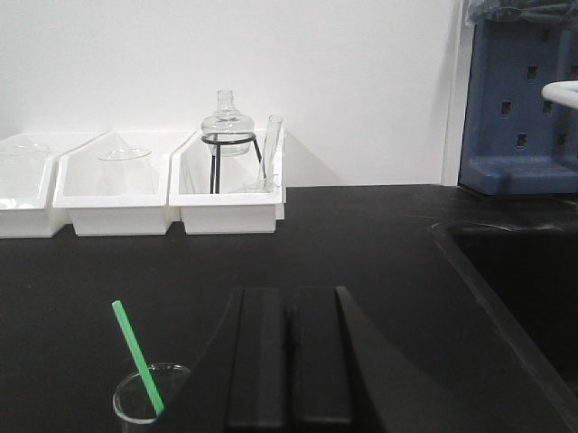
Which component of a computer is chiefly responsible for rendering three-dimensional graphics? The graphics processing unit
What is the distance between the camera and the recessed sink located at (524, 280)? [meters] Format: JSON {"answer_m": 0.652}
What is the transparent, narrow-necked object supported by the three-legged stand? A bottle
How far does the camera sit from the spot located at (136, 356)? [meters] Format: JSON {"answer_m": 0.296}
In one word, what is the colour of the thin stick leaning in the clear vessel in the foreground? Green
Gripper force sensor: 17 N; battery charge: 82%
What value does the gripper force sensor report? 17 N
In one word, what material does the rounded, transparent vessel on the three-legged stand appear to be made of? Glass
